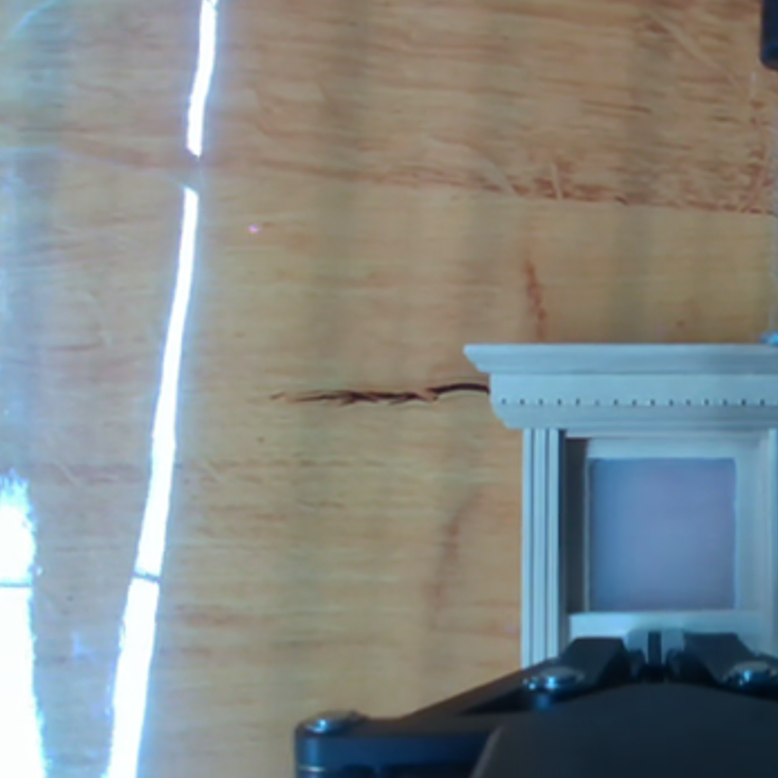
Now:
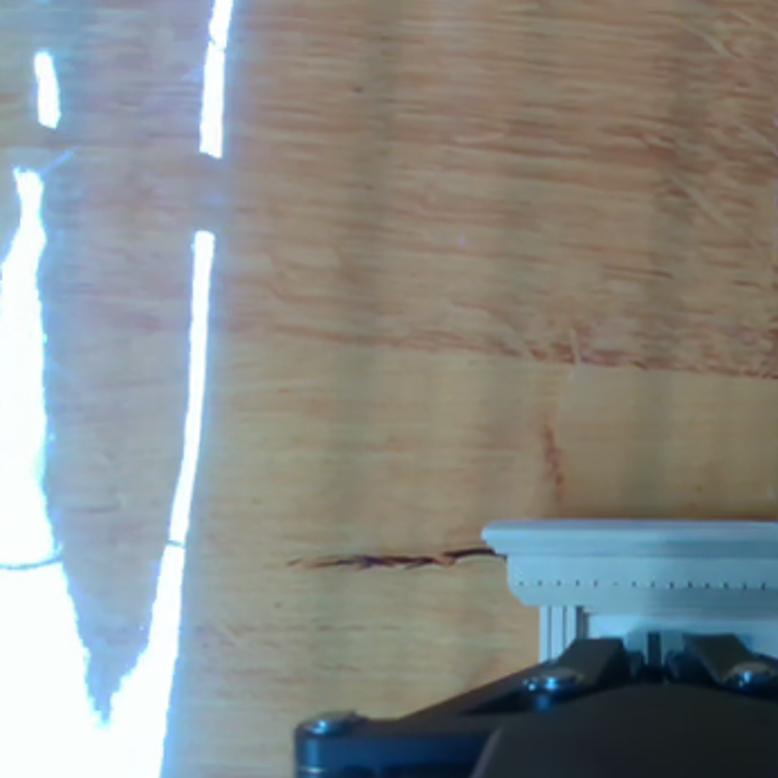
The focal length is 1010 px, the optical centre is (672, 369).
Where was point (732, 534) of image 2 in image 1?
[711, 349]
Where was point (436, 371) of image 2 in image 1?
[418, 206]
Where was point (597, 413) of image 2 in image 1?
[579, 248]
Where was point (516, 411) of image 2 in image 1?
[499, 246]
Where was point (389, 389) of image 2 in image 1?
[372, 224]
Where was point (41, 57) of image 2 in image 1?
out of view
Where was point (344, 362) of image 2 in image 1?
[327, 197]
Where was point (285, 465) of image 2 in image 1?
[269, 300]
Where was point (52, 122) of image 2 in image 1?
out of view
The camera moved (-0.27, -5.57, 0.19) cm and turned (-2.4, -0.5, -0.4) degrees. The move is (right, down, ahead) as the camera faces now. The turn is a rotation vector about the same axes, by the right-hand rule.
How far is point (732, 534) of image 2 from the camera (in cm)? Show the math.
Match in image 1: (711, 349)
Lens distortion: small
With the camera's turn undone = (711, 349) rotated by (2.4, 0.5, 0.4) degrees = (720, 307)
Shift in y = 307 - 534 = -227 px
Pixels from centre = 307 - 369 = -62 px
Depth = (focal length * move down - pixels from centre * move ahead) / shift = (1010 * (-5.57) - (-62) * 0.19) / (-227) = (-5625.7 - (-11.78)) / (-227) = -5613.92 / (-227) = 24.7 cm
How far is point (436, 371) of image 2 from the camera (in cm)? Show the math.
Match in image 1: (418, 206)
Lens distortion: small
With the camera's turn undone = (418, 206) rotated by (2.4, 0.5, 0.4) degrees = (427, 161)
Shift in y = 161 - 371 = -210 px
Pixels from centre = 161 - 369 = -208 px
Depth = (focal length * move down - pixels from centre * move ahead) / shift = (1010 * (-5.57) - (-208) * 0.19) / (-210) = (-5625.7 - (-39.52)) / (-210) = -5586.18 / (-210) = 26.6 cm
